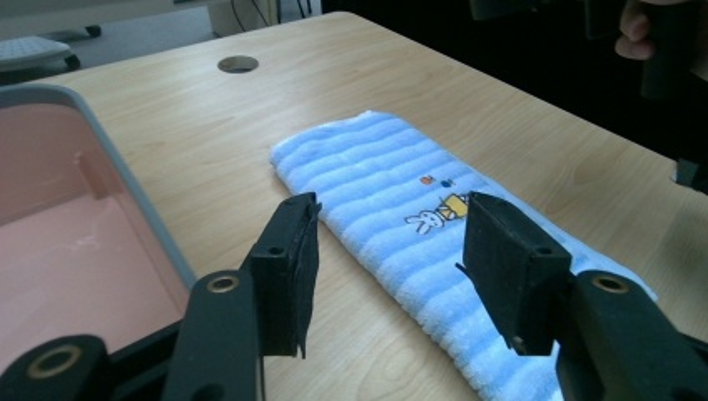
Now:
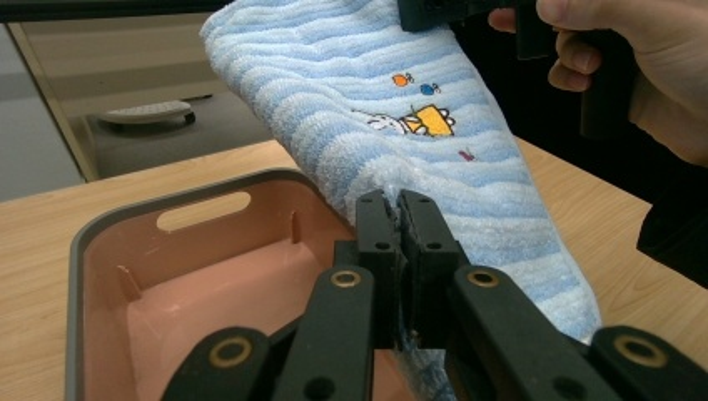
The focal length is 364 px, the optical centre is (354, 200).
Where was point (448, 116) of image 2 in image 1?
moved
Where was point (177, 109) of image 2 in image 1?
[52, 51]
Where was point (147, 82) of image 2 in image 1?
out of view
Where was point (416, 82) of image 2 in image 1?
moved
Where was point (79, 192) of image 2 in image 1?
out of view
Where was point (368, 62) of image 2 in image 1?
moved
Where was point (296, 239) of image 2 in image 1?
[99, 194]
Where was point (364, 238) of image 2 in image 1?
on the gripper
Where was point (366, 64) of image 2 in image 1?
moved
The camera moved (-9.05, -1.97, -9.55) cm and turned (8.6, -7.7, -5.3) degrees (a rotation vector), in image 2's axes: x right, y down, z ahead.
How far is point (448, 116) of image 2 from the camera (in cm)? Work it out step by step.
Same point in image 1: it moved, so can't triangulate
Depth ≈ 18.8 cm
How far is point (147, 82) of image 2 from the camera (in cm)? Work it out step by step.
Same point in image 1: out of view, so can't triangulate
Depth ≈ 126.6 cm
